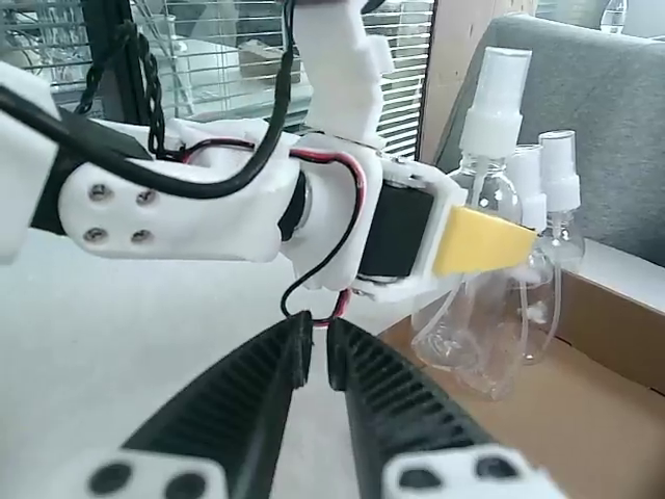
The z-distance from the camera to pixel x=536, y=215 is 9.7 inches.
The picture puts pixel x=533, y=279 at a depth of 10.8 inches.
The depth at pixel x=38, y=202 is 4.1 inches.
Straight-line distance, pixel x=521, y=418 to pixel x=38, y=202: 11.0 inches.
